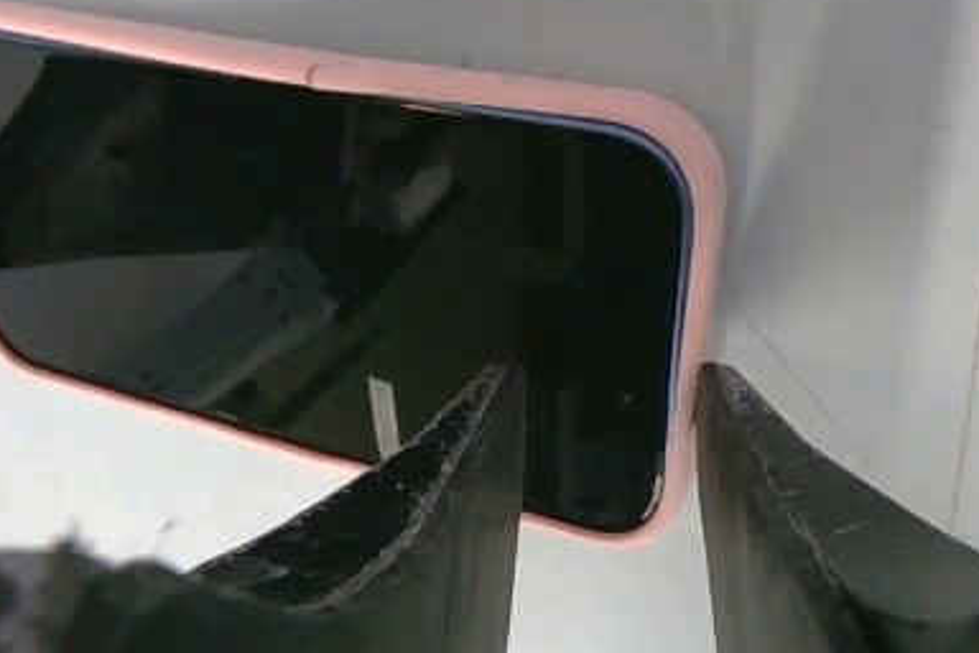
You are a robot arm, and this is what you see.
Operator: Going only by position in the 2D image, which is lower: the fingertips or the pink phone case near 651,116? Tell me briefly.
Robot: The fingertips are lower in the 2D image.
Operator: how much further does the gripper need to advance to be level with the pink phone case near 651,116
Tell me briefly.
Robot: It's 0.9 in.
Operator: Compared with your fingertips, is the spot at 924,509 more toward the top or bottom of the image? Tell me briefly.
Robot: The spot at 924,509 is closer to the bottom edge than the fingertips.
